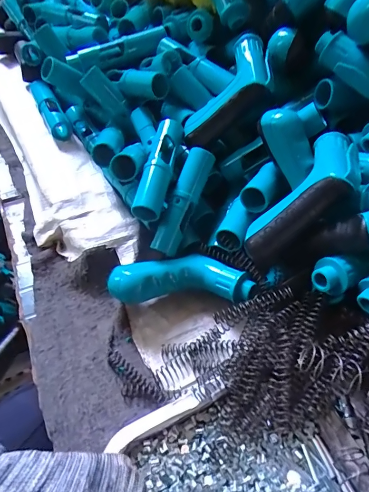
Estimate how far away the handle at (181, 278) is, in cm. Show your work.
Endpoints: (106, 285), (253, 282)
True size ≈ 15.0 cm
Size in the image = √((253 − 106)² + (285 − 282)²) = 147 px
Focal length ≈ 360 px
Depth = focal length × true size ÷ size in the image = 360 × 15.0 ÷ 147 = 36.7 cm
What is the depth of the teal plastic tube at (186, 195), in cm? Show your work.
Endpoints: (205, 149), (162, 253)
True size ≈ 12.2 cm
Size in the image = √((205 − 162)² + (253 − 149)²) = 113 px
Depth = focal length × true size ÷ size in the image = 360 × 12.2 ÷ 113 = 38.9 cm
